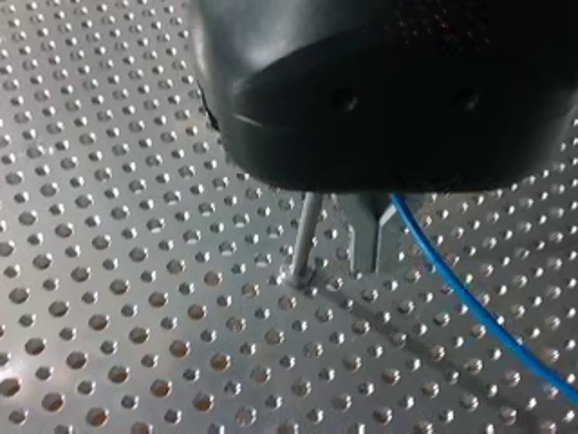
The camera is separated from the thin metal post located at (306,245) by 26.4 cm.
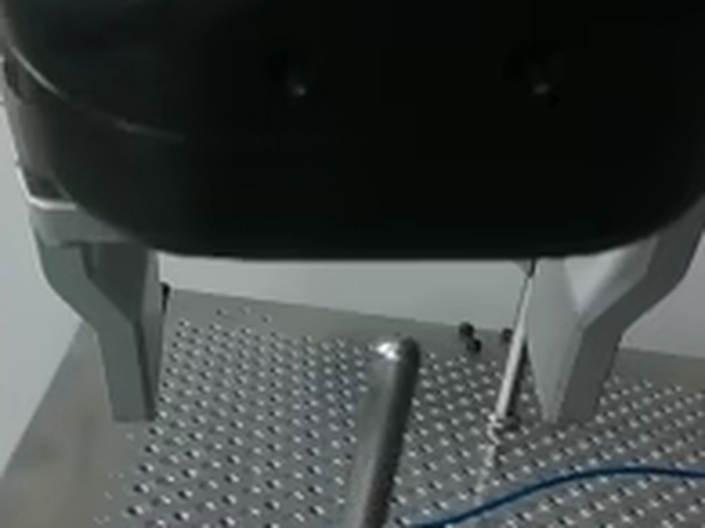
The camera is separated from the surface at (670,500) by 56.6 cm.
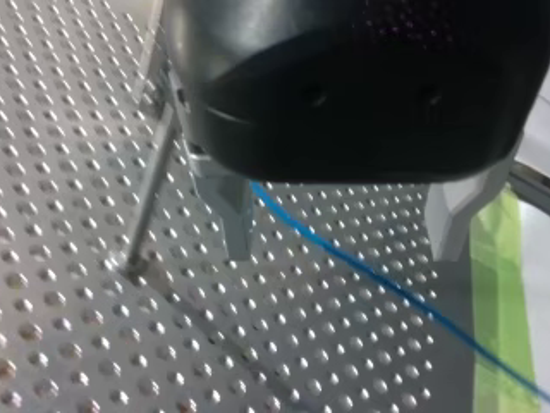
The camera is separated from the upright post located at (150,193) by 25.0 cm.
